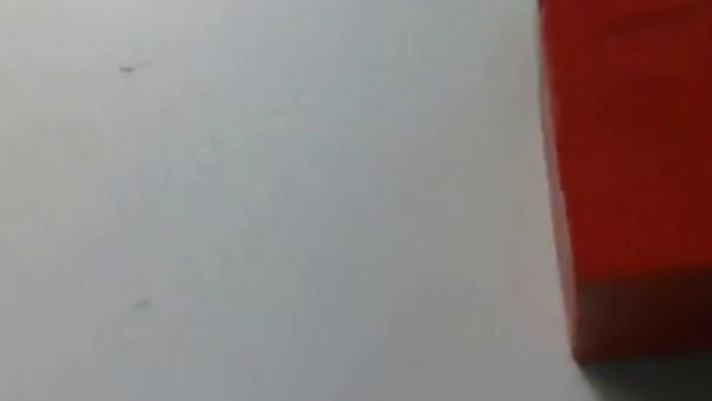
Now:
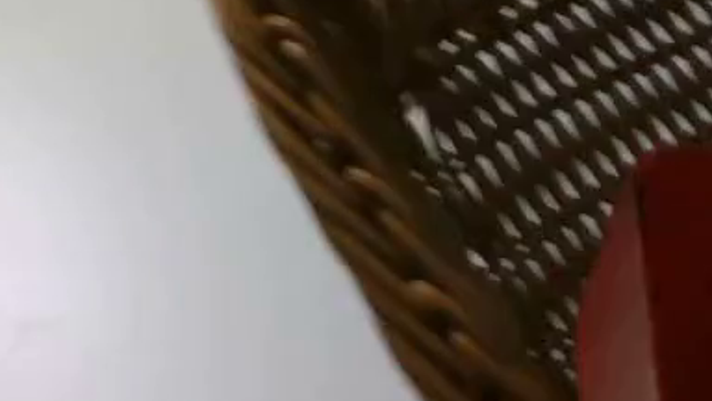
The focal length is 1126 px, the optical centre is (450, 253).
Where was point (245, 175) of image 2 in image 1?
out of view
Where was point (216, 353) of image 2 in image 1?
out of view
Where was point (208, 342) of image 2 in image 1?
out of view
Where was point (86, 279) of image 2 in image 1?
out of view
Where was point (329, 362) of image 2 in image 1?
out of view
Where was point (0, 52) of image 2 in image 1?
out of view
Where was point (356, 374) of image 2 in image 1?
out of view
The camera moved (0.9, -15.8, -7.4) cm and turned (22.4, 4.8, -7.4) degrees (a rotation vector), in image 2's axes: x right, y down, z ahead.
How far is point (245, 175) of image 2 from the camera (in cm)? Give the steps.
Same point in image 1: out of view, so can't triangulate
Depth ≈ 47.5 cm
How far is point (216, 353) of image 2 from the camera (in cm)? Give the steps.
Same point in image 1: out of view, so can't triangulate
Depth ≈ 41.7 cm
